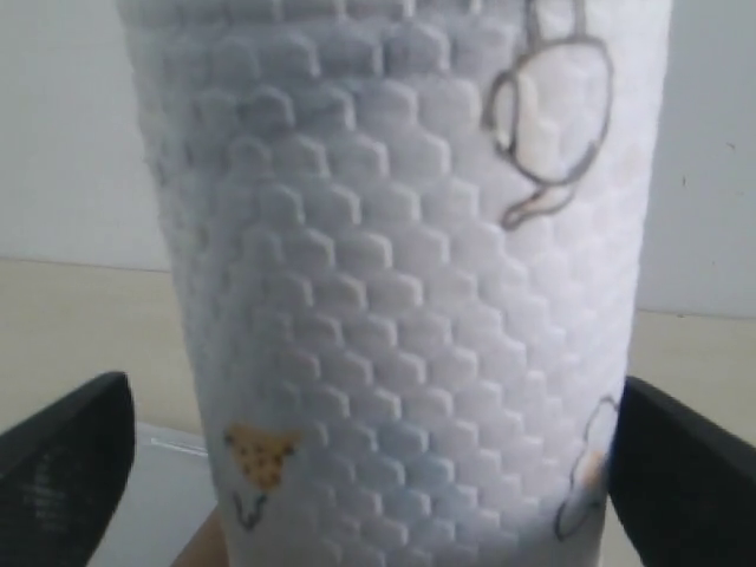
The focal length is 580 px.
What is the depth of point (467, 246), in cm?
7.0
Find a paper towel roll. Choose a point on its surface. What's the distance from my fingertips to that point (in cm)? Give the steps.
Where the fingertips would meet: at (373, 413), depth ≈ 12.0 cm
Paper towel roll: at (403, 183), depth ≈ 6.7 cm
Forward = object depth − fingertip depth = 6.7 − 12.0 = -5.3 cm
Right of the fingertips ≈ 0.4 cm
Down from the fingertips ≈ -4.1 cm
Total distance = √(forward² + right² + down²) = √((-5.3)² + 0.4² + (-4.1)²) = 6.7 cm
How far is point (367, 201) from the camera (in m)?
0.068
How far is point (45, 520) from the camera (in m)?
0.090
